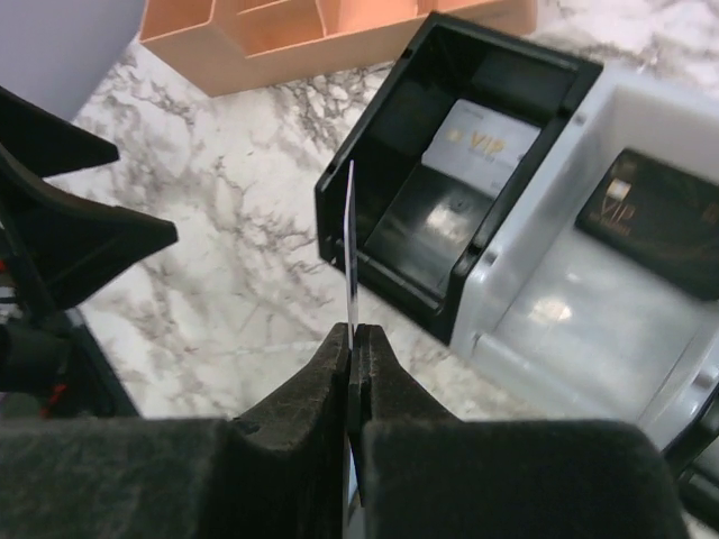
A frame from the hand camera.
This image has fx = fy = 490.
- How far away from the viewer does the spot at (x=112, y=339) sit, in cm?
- 48.5 centimeters
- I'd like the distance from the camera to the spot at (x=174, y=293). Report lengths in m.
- 0.462 meters
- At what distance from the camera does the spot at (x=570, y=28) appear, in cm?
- 35.4 centimeters
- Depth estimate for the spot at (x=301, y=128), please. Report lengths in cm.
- 44.4 centimeters
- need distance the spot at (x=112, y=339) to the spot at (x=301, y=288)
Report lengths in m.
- 0.218 meters
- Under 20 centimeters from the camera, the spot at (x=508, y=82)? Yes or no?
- no
